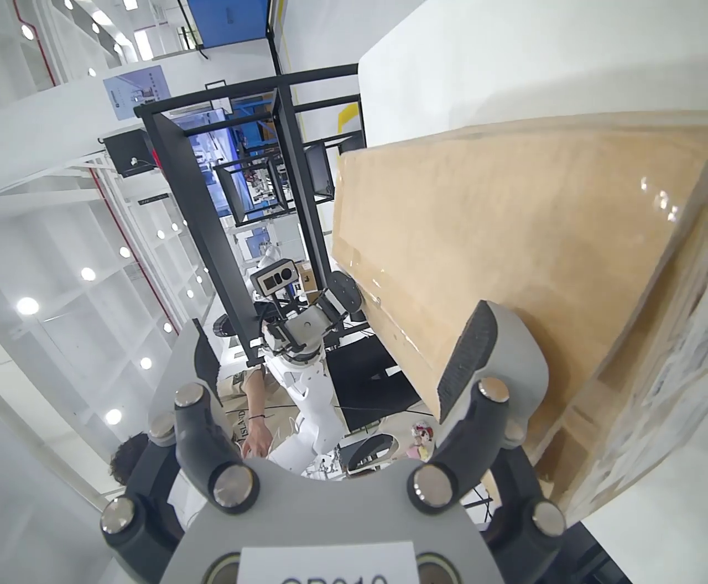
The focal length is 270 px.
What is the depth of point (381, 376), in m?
1.104
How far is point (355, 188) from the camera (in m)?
0.239
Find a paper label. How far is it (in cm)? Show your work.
Pixel: (372, 562)
Edges: (239, 562), (416, 562)
Size in pixels = 416 - 239 = 177 px
Actual size ≈ 3.2 cm
Depth = focal length · actual size / size in pixels = 270 · 3.2 / 177 = 4.9 cm
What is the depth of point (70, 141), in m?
2.624
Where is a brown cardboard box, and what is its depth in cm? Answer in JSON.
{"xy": [566, 222], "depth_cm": 8.6}
